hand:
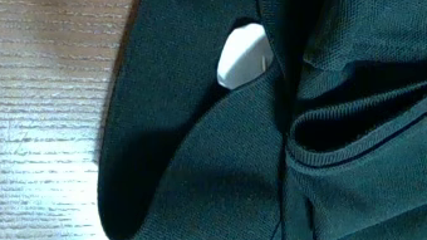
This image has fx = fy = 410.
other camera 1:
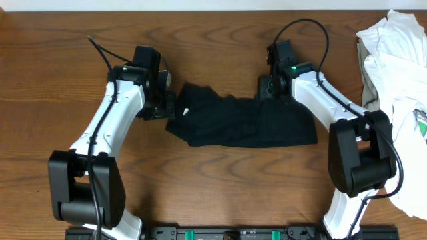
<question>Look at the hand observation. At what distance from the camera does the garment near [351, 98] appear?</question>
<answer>Approximately 157 mm</answer>
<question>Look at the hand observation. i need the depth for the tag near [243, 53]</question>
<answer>Approximately 169 mm</answer>
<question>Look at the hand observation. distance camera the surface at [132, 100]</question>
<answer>Approximately 165 mm</answer>
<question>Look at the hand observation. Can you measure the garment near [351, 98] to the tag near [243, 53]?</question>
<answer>Approximately 45 mm</answer>
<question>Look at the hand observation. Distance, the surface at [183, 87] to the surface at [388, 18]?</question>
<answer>Approximately 78 mm</answer>
